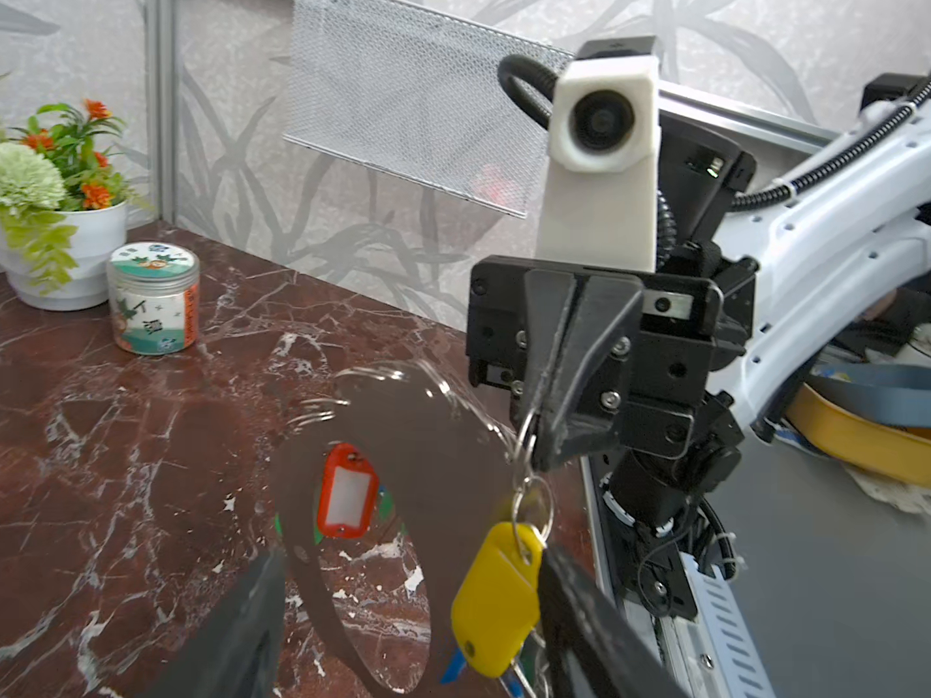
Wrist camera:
Which has less clearance from the photo's top edge, the yellow tag at x=496, y=600 or the red tag at x=348, y=491?
the red tag
Scanning the photo from top to bottom, which of the yellow tag at x=496, y=600 or the red tag at x=348, y=491 would you reach last?
the yellow tag
Which way, left or right in the image, would the red tag at x=348, y=491 be shoved if the yellow tag at x=496, y=600 were pushed straight into it?
left
Going left to right through the image, is the yellow tag at x=496, y=600 the first of the red tag at x=348, y=491 and the yellow tag at x=496, y=600 you would count?
no
